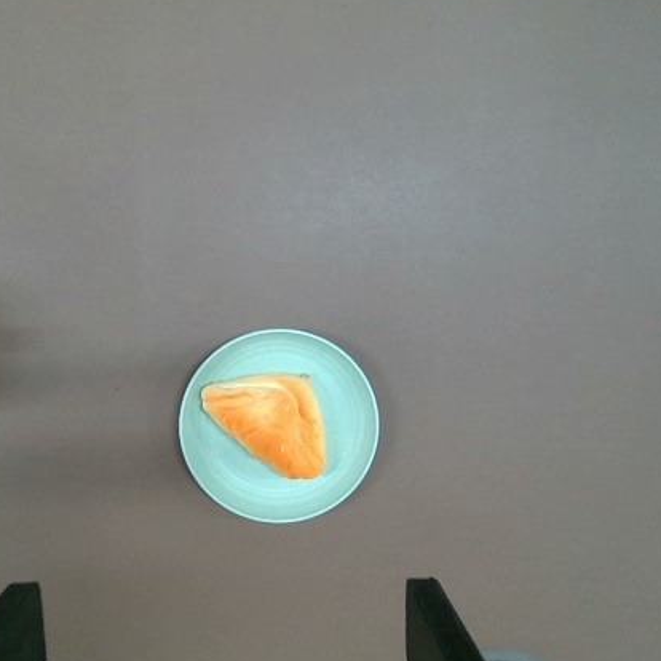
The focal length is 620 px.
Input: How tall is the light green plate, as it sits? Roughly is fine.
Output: 2 centimetres
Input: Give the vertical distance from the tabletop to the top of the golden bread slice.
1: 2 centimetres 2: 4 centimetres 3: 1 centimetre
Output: 2
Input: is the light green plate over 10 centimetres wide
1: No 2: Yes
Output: 2
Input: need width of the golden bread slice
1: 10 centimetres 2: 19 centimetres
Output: 1
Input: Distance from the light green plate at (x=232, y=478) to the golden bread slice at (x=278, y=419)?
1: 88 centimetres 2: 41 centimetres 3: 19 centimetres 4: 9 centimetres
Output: 4
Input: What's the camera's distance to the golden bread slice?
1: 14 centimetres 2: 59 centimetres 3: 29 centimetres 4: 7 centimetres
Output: 2
